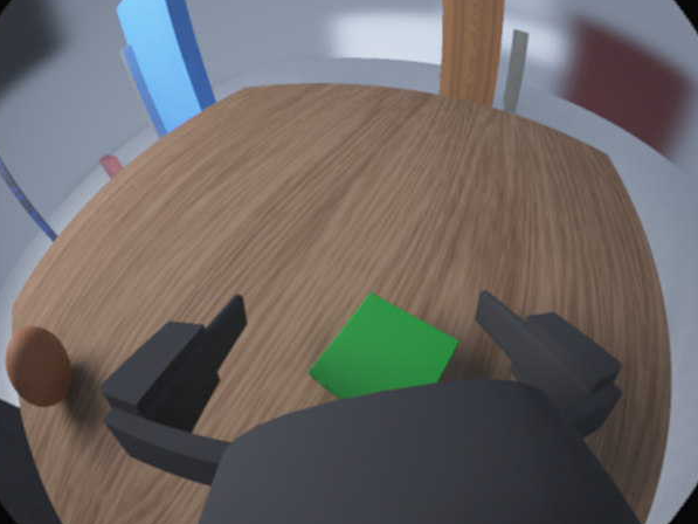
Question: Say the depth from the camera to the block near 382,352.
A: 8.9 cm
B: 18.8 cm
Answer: A: 8.9 cm

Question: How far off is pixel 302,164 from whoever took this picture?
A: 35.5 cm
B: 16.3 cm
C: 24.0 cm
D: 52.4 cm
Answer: C: 24.0 cm

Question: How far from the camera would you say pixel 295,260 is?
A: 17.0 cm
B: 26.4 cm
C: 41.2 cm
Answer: A: 17.0 cm

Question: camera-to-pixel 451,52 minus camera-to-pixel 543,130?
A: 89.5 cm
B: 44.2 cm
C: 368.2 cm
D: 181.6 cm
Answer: B: 44.2 cm

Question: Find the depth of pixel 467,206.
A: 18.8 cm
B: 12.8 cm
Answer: A: 18.8 cm

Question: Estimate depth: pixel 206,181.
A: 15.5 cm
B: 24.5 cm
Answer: B: 24.5 cm

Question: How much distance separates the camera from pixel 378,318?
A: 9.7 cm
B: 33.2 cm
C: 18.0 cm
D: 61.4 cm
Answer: A: 9.7 cm

